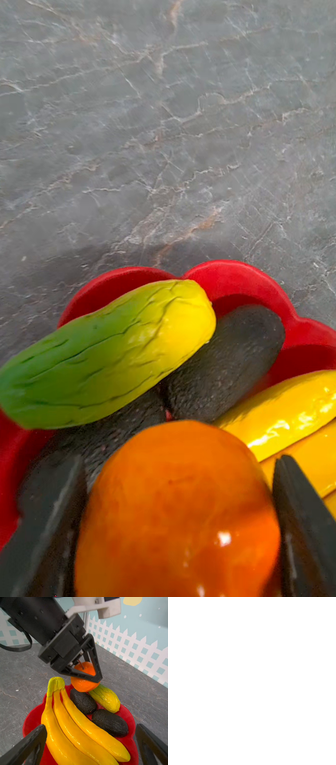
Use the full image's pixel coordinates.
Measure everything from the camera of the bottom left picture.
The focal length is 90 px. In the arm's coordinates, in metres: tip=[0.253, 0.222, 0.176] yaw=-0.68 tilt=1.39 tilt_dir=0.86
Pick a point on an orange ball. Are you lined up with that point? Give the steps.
Orange ball: pixel (83, 684)
Spot straight below the gripper: (79, 763)
Gap right in the image ≈ -0.007 m (as if seen from straight overhead; perspective puts the point's pixel right of the landing spot)
Gap up in the image ≈ 0.099 m
Image right, in the arm's axes = (cos(yaw), sin(yaw)) = (cos(-0.68), sin(-0.68)) = (0.778, -0.629)
Image up, in the arm's axes = (-sin(yaw), cos(yaw)) = (0.629, 0.778)
Move = gap right * image right + gap up * image up = -0.007 * (0.778, -0.629) + 0.099 * (0.629, 0.778) = (0.057, 0.081) m
Target = tip + move = (0.253, 0.222) + (0.057, 0.081) = (0.310, 0.303) m
Length of the move = sqrt(0.057^2 + 0.081^2) = 0.099 m
Lined up (within 0.02 m)? 0.099 >= 0.02, so no
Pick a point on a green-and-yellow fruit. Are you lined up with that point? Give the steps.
Green-and-yellow fruit: pixel (105, 697)
Spot straight below the gripper: (79, 763)
Gap right in the image ≈ 0.058 m
Gap up in the image ≈ 0.128 m
Image right, in the arm's axes = (cos(yaw), sin(yaw)) = (cos(-0.68), sin(-0.68)) = (0.778, -0.629)
Image up, in the arm's axes = (-sin(yaw), cos(yaw)) = (0.629, 0.778)
Move = gap right * image right + gap up * image up = 0.058 * (0.778, -0.629) + 0.128 * (0.629, 0.778) = (0.126, 0.063) m
Target = tip + move = (0.253, 0.222) + (0.126, 0.063) = (0.379, 0.285) m
Length of the move = sqrt(0.126^2 + 0.063^2) = 0.141 m
Lined up (within 0.02 m)? 0.141 >= 0.02, so no
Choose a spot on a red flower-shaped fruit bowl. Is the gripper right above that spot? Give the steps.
Red flower-shaped fruit bowl: pixel (30, 722)
Spot straight below the gripper: (79, 763)
Gap right in the image ≈ -0.115 m
Gap up in the image ≈ 0.067 m
Image right, in the arm's axes = (cos(yaw), sin(yaw)) = (cos(-0.68), sin(-0.68)) = (0.778, -0.629)
Image up, in the arm's axes = (-sin(yaw), cos(yaw)) = (0.629, 0.778)
Move = gap right * image right + gap up * image up = -0.115 * (0.778, -0.629) + 0.067 * (0.629, 0.778) = (-0.047, 0.124) m
Target = tip + move = (0.253, 0.222) + (-0.047, 0.124) = (0.206, 0.346) m
Length of the move = sqrt((-0.047)^2 + 0.124^2) = 0.133 m
Lined up (within 0.02 m)? 0.133 >= 0.02, so no
